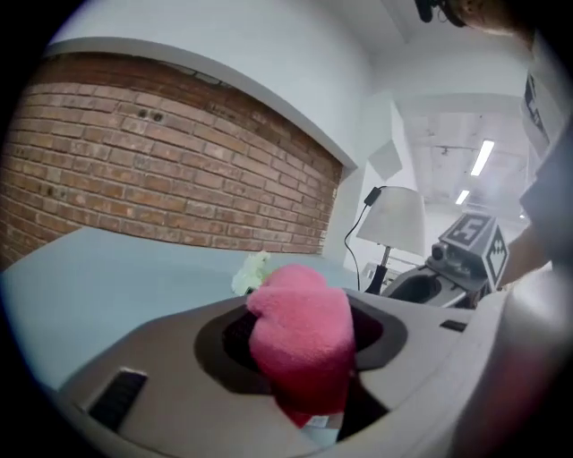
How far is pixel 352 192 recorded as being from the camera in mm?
827

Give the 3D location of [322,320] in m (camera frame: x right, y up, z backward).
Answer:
(0.016, -0.052, -0.063)

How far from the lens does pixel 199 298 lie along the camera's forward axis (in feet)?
0.73

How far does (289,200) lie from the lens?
69.7 cm

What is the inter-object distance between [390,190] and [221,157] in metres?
0.59

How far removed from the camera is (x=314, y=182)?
2.554 feet

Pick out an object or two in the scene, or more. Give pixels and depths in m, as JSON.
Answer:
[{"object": "cloth", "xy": [304, 326], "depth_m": 0.060}]

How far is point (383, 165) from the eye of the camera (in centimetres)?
84.3

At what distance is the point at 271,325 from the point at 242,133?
64.0cm

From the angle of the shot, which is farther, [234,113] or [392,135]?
[392,135]

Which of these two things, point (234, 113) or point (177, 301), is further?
point (234, 113)

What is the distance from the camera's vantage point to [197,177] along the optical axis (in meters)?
0.42

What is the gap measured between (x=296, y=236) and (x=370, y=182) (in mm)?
629

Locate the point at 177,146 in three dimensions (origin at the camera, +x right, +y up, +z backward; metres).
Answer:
(-0.412, 0.284, -0.352)

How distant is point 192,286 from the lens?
0.25 meters

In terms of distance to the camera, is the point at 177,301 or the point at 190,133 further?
the point at 190,133

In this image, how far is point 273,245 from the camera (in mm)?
687

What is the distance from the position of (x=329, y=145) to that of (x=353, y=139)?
21.7cm
